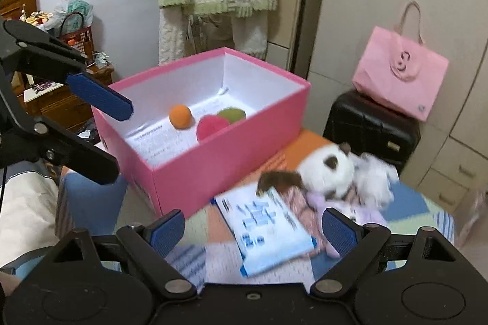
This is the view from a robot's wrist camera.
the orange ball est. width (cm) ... 4.1
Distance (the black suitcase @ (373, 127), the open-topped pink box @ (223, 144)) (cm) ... 72.6
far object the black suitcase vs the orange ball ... black suitcase
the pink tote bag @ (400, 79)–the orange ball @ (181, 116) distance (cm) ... 76.9
